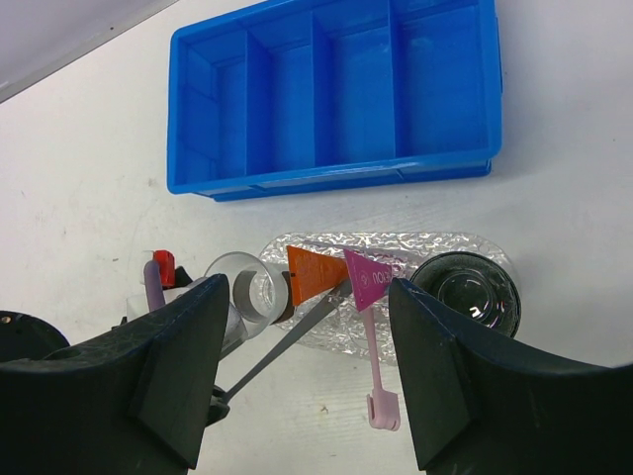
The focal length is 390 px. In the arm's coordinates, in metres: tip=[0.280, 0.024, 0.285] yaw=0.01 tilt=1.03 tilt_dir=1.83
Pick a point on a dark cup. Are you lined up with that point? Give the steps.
Dark cup: at (465, 292)
Spot straight below the gripper: (414, 281)
Gap right in the picture ≈ 0.051 m
Gap up in the picture ≈ -0.010 m
Picture right, in the arm's axes = (cos(yaw), sin(yaw)) = (cos(0.01), sin(0.01)) = (1.000, 0.010)
Picture up, in the arm's axes = (-sin(yaw), cos(yaw)) = (-0.010, 1.000)
Move = gap right · picture right + gap up · picture up = 0.051 · (1.000, 0.010) + (-0.010) · (-0.010, 1.000) = (0.051, -0.009) m
Goal = tip + move = (0.280, 0.024) + (0.051, -0.009) = (0.331, 0.015) m
Distance to move = √(0.051² + (-0.009)²) = 0.052 m
Lined up (within 0.02 m)? 0.052 ≥ 0.02, so no
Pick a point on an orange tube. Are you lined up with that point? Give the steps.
Orange tube: at (312, 272)
Spot straight below the gripper: (414, 281)
Gap right in the picture ≈ -0.064 m
Gap up in the picture ≈ 0.008 m
Picture right, in the arm's axes = (cos(yaw), sin(yaw)) = (cos(0.01), sin(0.01)) = (1.000, 0.010)
Picture up, in the arm's axes = (-sin(yaw), cos(yaw)) = (-0.010, 1.000)
Move = gap right · picture right + gap up · picture up = -0.064 · (1.000, 0.010) + 0.008 · (-0.010, 1.000) = (-0.064, 0.007) m
Goal = tip + move = (0.280, 0.024) + (-0.064, 0.007) = (0.216, 0.031) m
Distance to move = √((-0.064)² + 0.007²) = 0.064 m
Lined up (within 0.02 m)? 0.064 ≥ 0.02, so no
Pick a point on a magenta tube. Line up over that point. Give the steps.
Magenta tube: at (368, 277)
Spot straight below the gripper: (414, 281)
Gap right in the picture ≈ -0.016 m
Gap up in the picture ≈ 0.004 m
Picture right, in the arm's axes = (cos(yaw), sin(yaw)) = (cos(0.01), sin(0.01)) = (1.000, 0.010)
Picture up, in the arm's axes = (-sin(yaw), cos(yaw)) = (-0.010, 1.000)
Move = gap right · picture right + gap up · picture up = -0.016 · (1.000, 0.010) + 0.004 · (-0.010, 1.000) = (-0.016, 0.004) m
Goal = tip + move = (0.280, 0.024) + (-0.016, 0.004) = (0.264, 0.028) m
Distance to move = √((-0.016)² + 0.004²) = 0.016 m
Lined up before moving (within 0.02 m)? 0.016 < 0.02, so yes
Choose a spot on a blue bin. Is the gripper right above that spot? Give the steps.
Blue bin: at (336, 98)
Spot straight below the gripper: (414, 281)
Gap right in the picture ≈ -0.082 m
Gap up in the picture ≈ 0.213 m
Picture right, in the arm's axes = (cos(yaw), sin(yaw)) = (cos(0.01), sin(0.01)) = (1.000, 0.010)
Picture up, in the arm's axes = (-sin(yaw), cos(yaw)) = (-0.010, 1.000)
Move = gap right · picture right + gap up · picture up = -0.082 · (1.000, 0.010) + 0.213 · (-0.010, 1.000) = (-0.084, 0.212) m
Goal = tip + move = (0.280, 0.024) + (-0.084, 0.212) = (0.196, 0.236) m
Distance to move = √((-0.084)² + 0.212²) = 0.228 m
Lined up (within 0.02 m)? 0.228 ≥ 0.02, so no
